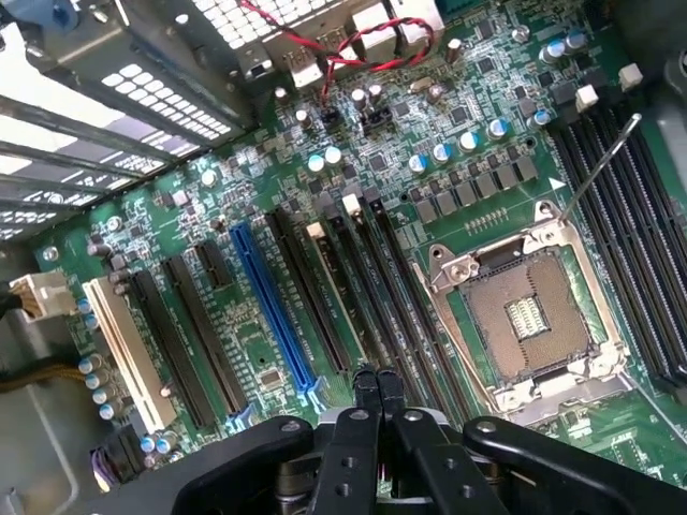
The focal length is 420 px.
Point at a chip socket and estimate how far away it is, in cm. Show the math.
Position in the image: (521, 305)
Opposite edges: (506, 265), (549, 370)
Span in pixels = √((549 - 506)² + (370 - 265)²) = 113 px
Physical span ≈ 5.8 cm
Depth = focal length × physical span / span in pixels = 420 × 5.8 / 113 = 21.6 cm
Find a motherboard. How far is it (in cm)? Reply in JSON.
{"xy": [382, 230], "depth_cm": 21.0}
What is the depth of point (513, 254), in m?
0.21
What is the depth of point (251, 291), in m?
0.23
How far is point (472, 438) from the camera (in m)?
0.10
